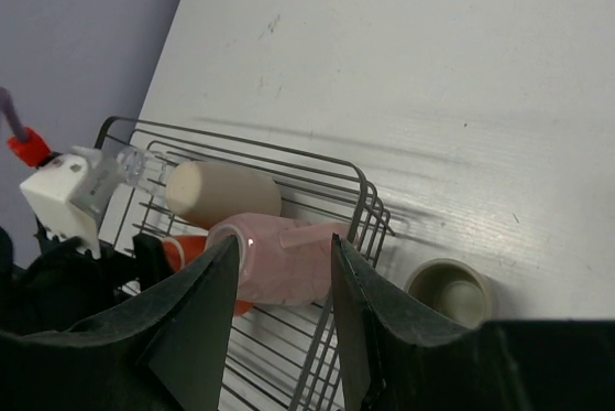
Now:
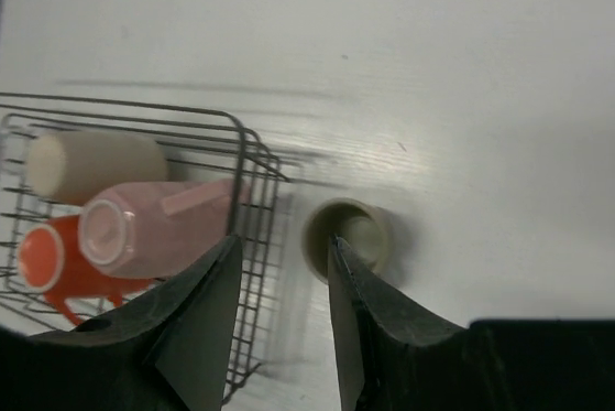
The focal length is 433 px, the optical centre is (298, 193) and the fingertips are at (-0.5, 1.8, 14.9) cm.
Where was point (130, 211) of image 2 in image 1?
[251, 238]
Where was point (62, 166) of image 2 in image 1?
[197, 190]
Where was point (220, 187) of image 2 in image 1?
[331, 231]
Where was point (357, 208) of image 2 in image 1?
[462, 272]
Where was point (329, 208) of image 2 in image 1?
[433, 268]
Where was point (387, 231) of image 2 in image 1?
[492, 299]
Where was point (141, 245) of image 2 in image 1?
[255, 271]
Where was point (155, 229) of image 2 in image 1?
[269, 259]
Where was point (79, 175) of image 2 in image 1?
[209, 200]
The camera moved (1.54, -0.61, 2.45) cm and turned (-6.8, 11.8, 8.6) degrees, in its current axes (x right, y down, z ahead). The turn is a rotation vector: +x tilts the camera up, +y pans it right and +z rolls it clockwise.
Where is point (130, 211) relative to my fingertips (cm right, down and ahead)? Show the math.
Same point in image 1: (251, 238)
Lens distortion: small
With the camera's turn undone = (251, 238) rotated by (6.8, -11.8, -8.6) degrees = (162, 201)
Shift in x = 162 - 130 = 32 px
Pixels from centre = 162 - 298 = -136 px
Depth = (focal length * move right - pixels from centre * move ahead) / shift = (433 * 1.54 - (-136) * 2.45) / 32 = (666.82 - (-333.2)) / 32 = 1000.02 / 32 = 31.3 cm
Right of the camera = (x - centre x) * depth / focal length = (130 - 298) * 31.3 / 433 = -12.1 cm
Down from the camera = (y - centre y) * depth / focal length = (211 - 193) * 31.3 / 433 = 1.3 cm
From the fingertips = (right, down, depth) - fingertips = (-12.1, 1.3, 31.3) - (-0.5, 1.8, 14.9) = (-11.6, -0.5, 16.4) cm
Between the fingers? no
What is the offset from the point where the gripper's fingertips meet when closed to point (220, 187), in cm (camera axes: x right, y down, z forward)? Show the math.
Same point in image 1: (331, 231)
Lens distortion: small
With the camera's turn undone = (331, 231) rotated by (6.8, -11.8, -8.6) degrees = (243, 181)
Shift in x = 243 - 220 = 23 px
Pixels from centre = 243 - 298 = -55 px
Depth = (focal length * move right - pixels from centre * move ahead) / shift = (433 * 1.54 - (-55) * 2.45) / 23 = (666.82 - (-134.75)) / 23 = 801.57 / 23 = 34.9 cm
Right of the camera = (x - centre x) * depth / focal length = (220 - 298) * 34.9 / 433 = -6.3 cm
Down from the camera = (y - centre y) * depth / focal length = (187 - 193) * 34.9 / 433 = -0.5 cm
From the fingertips = (right, down, depth) - fingertips = (-6.3, -0.5, 34.9) - (-0.5, 1.8, 14.9) = (-5.8, -2.3, 20.0) cm
Between the fingers? no
